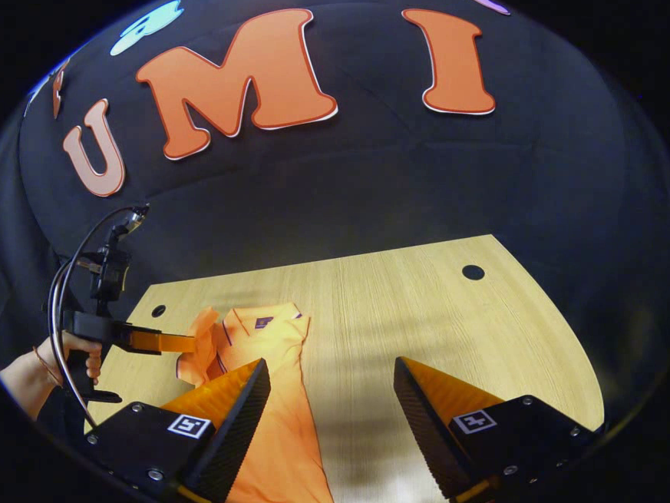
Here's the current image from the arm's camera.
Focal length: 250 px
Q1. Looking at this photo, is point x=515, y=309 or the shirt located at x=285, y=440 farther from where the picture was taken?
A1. Point x=515, y=309.

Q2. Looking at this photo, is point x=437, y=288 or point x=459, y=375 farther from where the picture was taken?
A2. Point x=437, y=288.

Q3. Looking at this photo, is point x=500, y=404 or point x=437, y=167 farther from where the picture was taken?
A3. Point x=437, y=167.

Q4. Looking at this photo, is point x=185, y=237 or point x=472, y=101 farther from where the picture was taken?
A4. Point x=185, y=237.

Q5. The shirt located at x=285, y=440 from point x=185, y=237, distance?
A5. 55.8 centimetres.

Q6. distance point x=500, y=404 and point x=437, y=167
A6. 48.1 centimetres.

